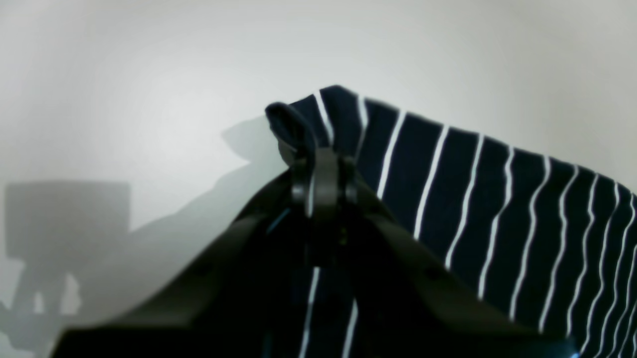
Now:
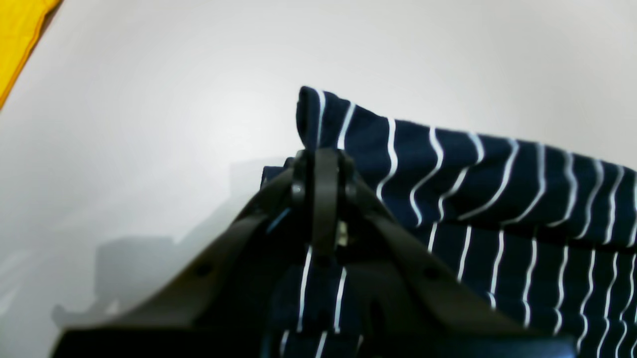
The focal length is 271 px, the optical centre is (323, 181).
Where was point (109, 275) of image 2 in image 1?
out of view
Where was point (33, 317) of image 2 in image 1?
out of view
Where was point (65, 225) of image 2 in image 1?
out of view
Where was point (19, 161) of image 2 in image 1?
out of view
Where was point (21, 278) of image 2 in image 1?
out of view
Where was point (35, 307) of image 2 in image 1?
out of view
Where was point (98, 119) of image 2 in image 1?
out of view
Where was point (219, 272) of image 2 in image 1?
on the gripper
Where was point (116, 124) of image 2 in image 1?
out of view
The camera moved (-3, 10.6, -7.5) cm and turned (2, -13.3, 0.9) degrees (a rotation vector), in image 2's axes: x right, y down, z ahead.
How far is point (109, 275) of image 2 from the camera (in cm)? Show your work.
In image 1: out of view, so can't triangulate
Depth by eye ≈ 19.0 cm
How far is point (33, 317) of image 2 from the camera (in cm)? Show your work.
In image 1: out of view, so can't triangulate
Depth by eye ≈ 18.6 cm
